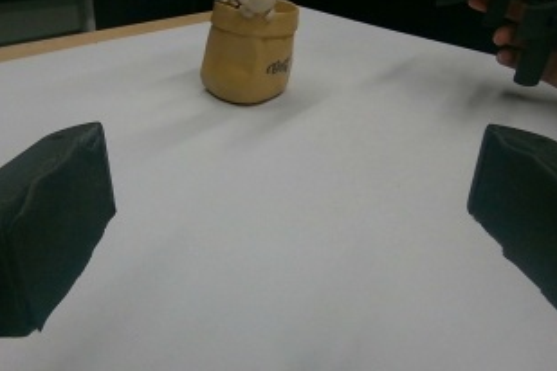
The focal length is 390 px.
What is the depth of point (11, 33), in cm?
147.5
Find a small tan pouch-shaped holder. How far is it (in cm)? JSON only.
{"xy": [247, 47], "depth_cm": 31.6}
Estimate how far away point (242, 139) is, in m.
0.297
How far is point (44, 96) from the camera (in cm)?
32.3
